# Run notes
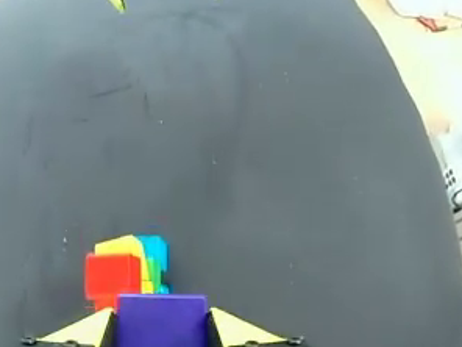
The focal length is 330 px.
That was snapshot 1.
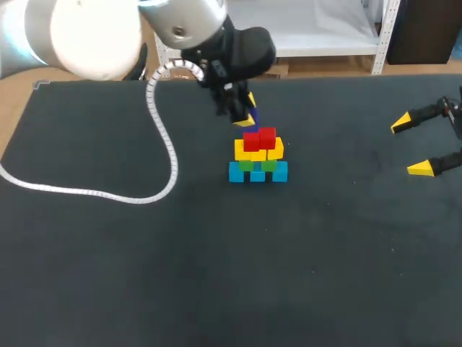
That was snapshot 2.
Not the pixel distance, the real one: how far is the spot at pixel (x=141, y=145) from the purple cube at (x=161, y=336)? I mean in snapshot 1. 28.8 cm
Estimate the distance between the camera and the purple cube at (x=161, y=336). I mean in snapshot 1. 9.3 cm
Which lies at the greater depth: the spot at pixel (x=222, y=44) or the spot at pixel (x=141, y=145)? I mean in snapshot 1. the spot at pixel (x=222, y=44)
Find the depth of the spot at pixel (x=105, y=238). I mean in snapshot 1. 31.7 cm
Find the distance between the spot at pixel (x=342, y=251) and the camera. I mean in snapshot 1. 31.3 cm
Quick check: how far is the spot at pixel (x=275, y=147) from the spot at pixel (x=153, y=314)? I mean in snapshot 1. 28.0 cm
